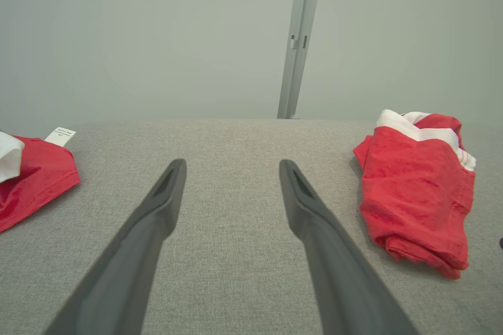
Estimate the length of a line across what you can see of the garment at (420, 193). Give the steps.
Actual span ≈ 11.4 cm
Edge pixels: (362, 189), (473, 198)
Apparent span = sqrt((473 - 362)^2 + (198 - 189)^2) = 111 px
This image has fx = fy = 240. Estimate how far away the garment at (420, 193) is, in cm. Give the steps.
Distance from the camera = focal length * actual span / apparent span = 240 * 11.4 / 111 = 24.6 cm
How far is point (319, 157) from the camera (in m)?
0.350
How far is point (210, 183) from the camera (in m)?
0.295
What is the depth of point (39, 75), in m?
0.705
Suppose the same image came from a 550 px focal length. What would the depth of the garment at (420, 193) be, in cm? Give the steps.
Distance from the camera = focal length * actual span / apparent span = 550 * 11.4 / 111 = 56.5 cm
